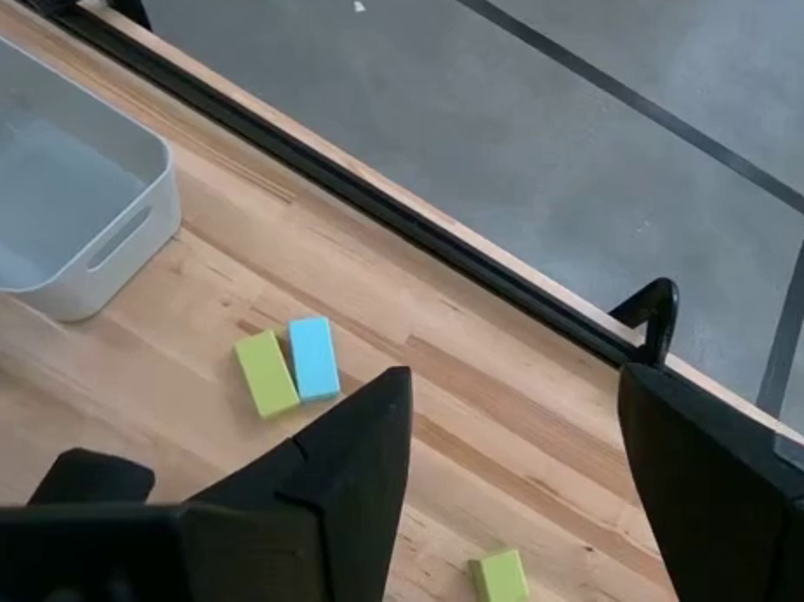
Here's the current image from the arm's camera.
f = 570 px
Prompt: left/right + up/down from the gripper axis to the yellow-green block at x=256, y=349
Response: left by 17.0 cm and down by 13.1 cm

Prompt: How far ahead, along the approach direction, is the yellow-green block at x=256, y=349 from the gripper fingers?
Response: 28.0 cm

